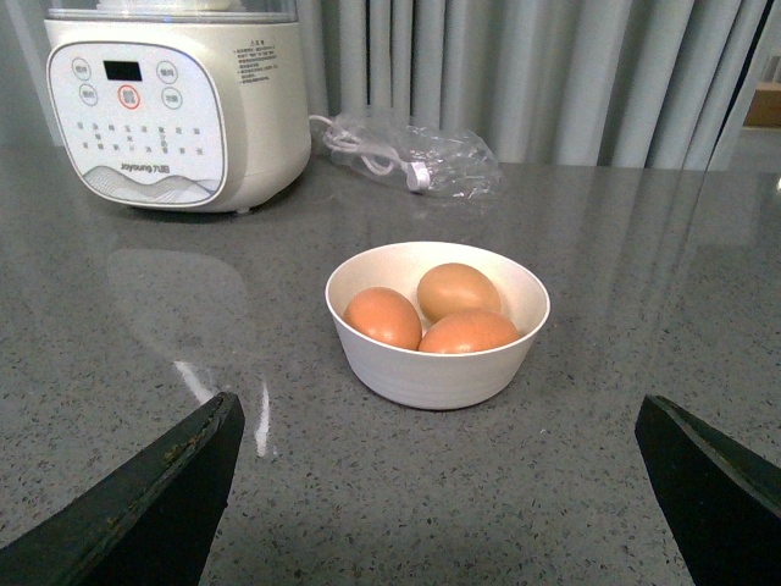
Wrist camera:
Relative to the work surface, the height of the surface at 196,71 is 13.5 cm.
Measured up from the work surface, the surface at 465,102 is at 7.6 cm.
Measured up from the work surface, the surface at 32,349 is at 0.0 cm.
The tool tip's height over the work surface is 10.5 cm.
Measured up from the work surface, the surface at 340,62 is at 12.0 cm.
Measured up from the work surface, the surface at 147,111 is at 10.5 cm.
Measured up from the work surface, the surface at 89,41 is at 15.4 cm.
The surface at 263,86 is 11.9 cm above the work surface.
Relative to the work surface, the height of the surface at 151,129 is 9.0 cm.
